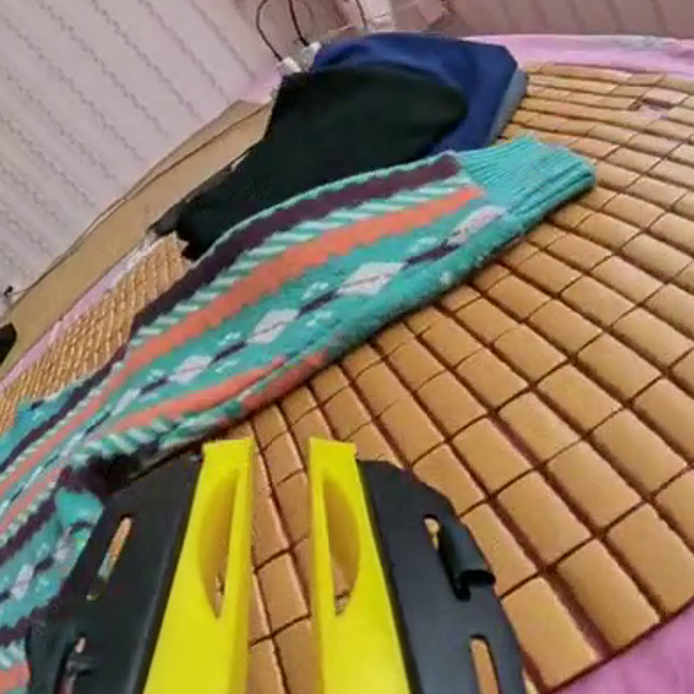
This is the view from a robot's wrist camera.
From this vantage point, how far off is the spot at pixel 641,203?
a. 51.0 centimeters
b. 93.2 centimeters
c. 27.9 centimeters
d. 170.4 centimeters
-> c
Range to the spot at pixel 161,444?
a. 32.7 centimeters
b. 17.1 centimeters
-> a
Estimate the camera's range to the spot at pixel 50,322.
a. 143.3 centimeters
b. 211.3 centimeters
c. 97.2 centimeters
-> c
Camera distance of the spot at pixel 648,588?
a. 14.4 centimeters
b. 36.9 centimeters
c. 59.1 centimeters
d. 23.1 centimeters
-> a
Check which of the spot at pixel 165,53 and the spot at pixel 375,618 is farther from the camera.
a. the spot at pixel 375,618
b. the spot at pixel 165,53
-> b
